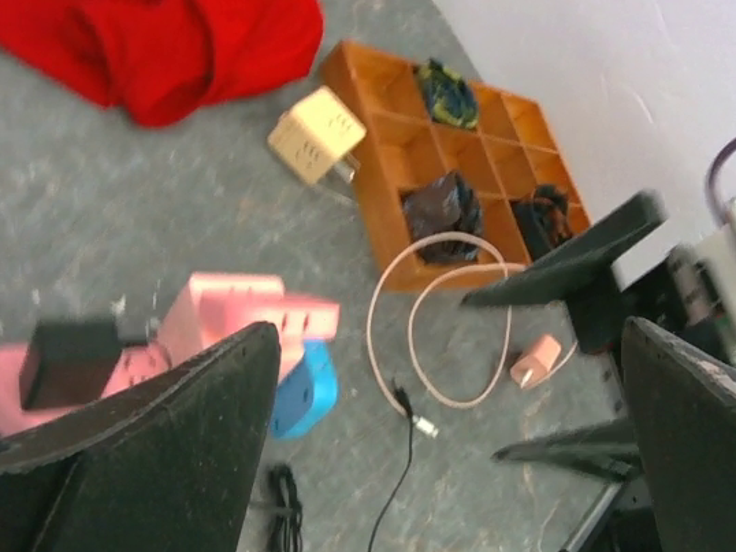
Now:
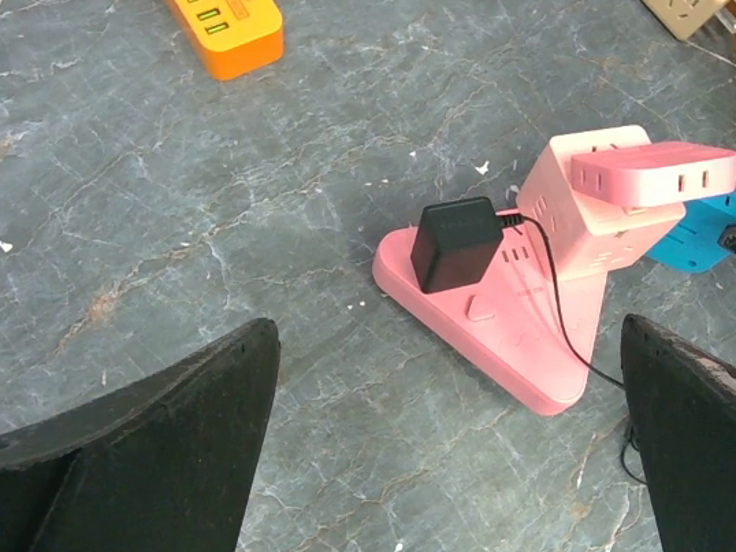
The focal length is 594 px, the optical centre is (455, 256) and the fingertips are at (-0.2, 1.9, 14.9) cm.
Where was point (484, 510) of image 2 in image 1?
out of view
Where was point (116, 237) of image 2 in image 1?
out of view
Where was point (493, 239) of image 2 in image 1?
[110, 357]
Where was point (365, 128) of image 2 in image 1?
out of view
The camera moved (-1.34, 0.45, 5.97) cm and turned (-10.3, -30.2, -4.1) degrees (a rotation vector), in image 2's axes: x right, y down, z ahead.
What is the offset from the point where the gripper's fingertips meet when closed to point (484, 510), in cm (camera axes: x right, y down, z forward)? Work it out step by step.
In image 1: out of view, so can't triangulate
Depth by eye ≈ 32.9 cm
Right of the camera = (x - centre x) * depth / focal length = (484 - 455) * 32.9 / 594 = 1.6 cm
Down from the camera = (y - centre y) * depth / focal length = (510 - 256) * 32.9 / 594 = 14.1 cm
Offset = (right, down, depth) - fingertips = (1.6, 14.1, 32.9) - (-0.2, 1.9, 14.9) = (1.8, 12.2, 18.0) cm
If I closed now, would that point be between the fingertips? no
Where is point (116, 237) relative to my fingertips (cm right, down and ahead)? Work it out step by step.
In image 1: out of view, so can't triangulate
Depth by eye ≈ 31.5 cm
Right of the camera = (x - centre x) * depth / focal length = (116 - 455) * 31.5 / 594 = -18.0 cm
Down from the camera = (y - centre y) * depth / focal length = (237 - 256) * 31.5 / 594 = -1.0 cm
Offset = (right, down, depth) - fingertips = (-18.0, -1.0, 31.5) - (-0.2, 1.9, 14.9) = (-17.8, -2.9, 16.6) cm
If I closed now, would that point be between the fingertips? no
